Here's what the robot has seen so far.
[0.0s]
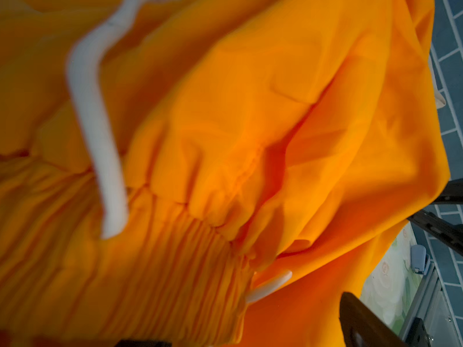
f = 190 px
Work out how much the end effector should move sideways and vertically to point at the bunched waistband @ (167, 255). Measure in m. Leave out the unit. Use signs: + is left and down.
[0.038, -0.026]
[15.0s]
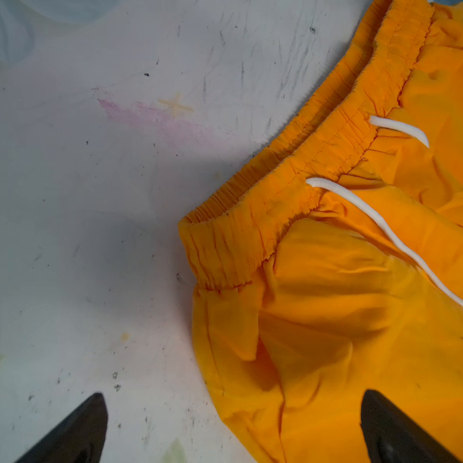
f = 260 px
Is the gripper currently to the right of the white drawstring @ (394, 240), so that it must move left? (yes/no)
no
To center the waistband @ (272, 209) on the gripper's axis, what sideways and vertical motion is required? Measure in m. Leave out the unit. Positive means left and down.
[-0.027, -0.036]
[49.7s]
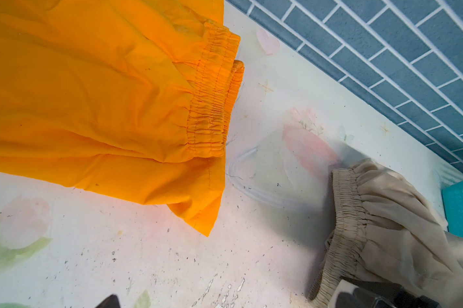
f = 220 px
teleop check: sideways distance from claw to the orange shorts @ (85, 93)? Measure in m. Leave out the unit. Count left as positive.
0.132
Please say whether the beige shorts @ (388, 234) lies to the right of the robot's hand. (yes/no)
yes
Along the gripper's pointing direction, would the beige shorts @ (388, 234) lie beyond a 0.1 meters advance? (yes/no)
yes
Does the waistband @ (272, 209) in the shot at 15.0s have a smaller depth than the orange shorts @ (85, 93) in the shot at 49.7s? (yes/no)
yes
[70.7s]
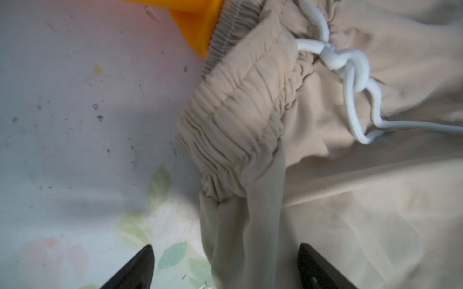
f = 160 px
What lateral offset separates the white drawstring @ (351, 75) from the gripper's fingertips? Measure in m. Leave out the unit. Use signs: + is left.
-0.083
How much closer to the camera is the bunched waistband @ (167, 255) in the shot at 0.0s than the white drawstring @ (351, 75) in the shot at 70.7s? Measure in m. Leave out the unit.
0.023
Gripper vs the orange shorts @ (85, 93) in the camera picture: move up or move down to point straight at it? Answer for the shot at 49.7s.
up
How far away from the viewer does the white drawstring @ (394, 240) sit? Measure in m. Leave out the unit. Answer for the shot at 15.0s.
0.190
